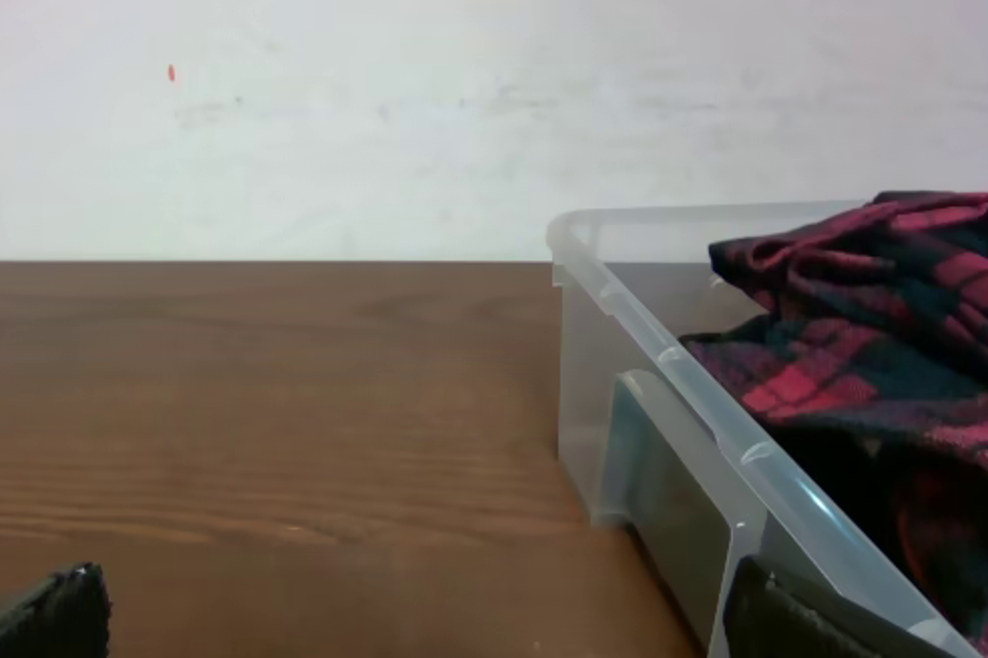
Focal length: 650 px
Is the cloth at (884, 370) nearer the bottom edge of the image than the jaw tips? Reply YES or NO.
NO
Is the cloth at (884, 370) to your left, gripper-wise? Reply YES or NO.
NO
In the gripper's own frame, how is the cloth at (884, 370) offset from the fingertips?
0.171 meters to the right; 0.031 meters down; 0.134 meters forward
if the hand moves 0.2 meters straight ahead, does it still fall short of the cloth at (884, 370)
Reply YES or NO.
NO
